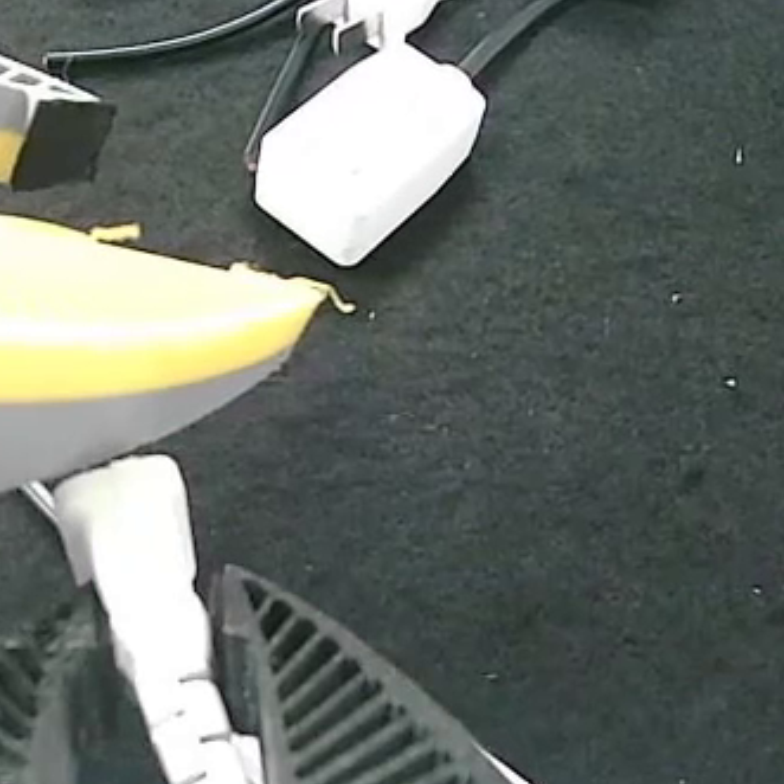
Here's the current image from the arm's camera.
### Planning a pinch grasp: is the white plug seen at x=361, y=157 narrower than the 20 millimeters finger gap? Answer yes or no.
No.

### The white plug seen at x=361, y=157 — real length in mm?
Approximately 51 millimeters.

